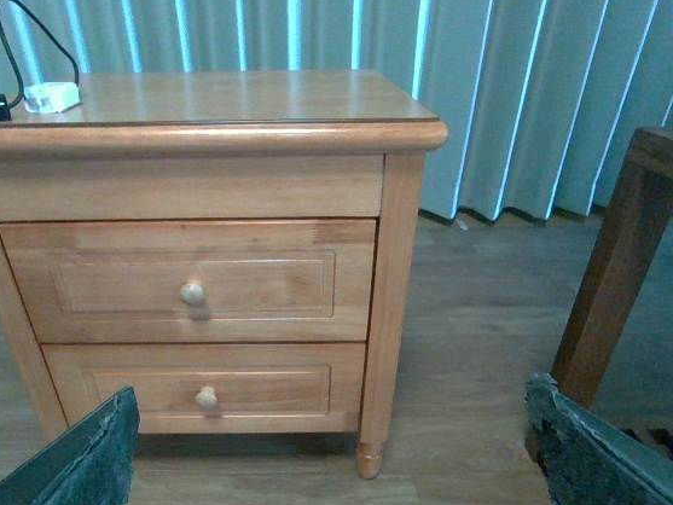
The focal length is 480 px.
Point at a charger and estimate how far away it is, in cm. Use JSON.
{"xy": [51, 97], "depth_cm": 45.0}
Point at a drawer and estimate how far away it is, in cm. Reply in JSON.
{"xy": [264, 286], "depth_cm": 50.1}
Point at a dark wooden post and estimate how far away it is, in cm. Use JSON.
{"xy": [613, 273], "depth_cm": 54.2}
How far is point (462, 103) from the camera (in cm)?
126.1
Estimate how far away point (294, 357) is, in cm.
55.2
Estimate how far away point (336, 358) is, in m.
0.553
